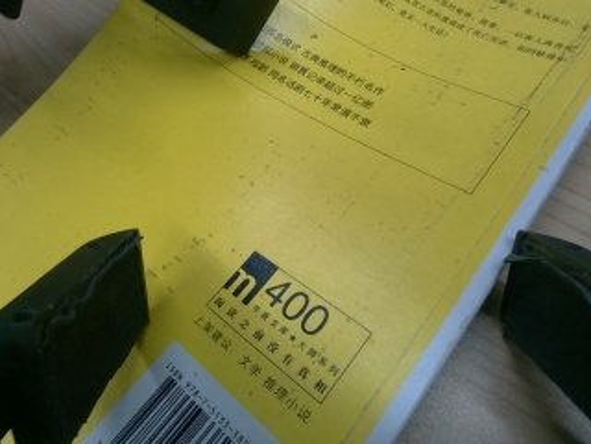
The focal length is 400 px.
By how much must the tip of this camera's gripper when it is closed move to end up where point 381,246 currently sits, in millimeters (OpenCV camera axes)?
(18, 1, 1)

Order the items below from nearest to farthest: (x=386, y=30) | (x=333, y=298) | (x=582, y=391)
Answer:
1. (x=582, y=391)
2. (x=333, y=298)
3. (x=386, y=30)

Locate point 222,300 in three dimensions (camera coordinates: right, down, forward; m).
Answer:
(-0.022, 0.024, 0.121)

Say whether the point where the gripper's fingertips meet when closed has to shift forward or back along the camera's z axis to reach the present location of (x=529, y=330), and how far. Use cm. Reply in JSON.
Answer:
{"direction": "back", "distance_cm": 3.5}

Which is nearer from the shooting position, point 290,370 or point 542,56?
point 290,370

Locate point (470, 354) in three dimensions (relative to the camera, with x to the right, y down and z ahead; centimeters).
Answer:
(4.5, 3.4, 10.5)

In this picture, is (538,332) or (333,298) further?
(333,298)

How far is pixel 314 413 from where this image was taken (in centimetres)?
10.3

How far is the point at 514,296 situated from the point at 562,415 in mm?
37

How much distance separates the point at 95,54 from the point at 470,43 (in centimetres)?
16.6

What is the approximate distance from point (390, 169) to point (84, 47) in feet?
0.552

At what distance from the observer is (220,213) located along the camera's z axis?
0.136 m

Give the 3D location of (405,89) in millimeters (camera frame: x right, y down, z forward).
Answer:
(40, -48, 145)

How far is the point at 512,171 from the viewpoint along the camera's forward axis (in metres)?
0.123

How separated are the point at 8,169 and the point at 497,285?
0.607 feet

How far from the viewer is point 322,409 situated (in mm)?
103

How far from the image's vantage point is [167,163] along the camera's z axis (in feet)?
0.493

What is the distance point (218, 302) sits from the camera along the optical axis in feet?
0.397

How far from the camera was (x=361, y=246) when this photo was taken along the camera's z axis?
0.398 feet

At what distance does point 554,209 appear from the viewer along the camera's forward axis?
11.8 cm

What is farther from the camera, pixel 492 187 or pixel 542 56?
pixel 542 56

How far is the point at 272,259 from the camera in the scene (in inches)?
4.90

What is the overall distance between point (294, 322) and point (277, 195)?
0.142 ft

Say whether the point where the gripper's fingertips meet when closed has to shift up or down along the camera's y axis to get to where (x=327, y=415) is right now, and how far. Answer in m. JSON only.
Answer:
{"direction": "down", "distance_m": 0.043}

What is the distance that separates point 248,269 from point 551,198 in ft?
0.306

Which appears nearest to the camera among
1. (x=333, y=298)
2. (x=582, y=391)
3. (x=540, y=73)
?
(x=582, y=391)

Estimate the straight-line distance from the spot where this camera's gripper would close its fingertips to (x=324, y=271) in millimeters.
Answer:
11
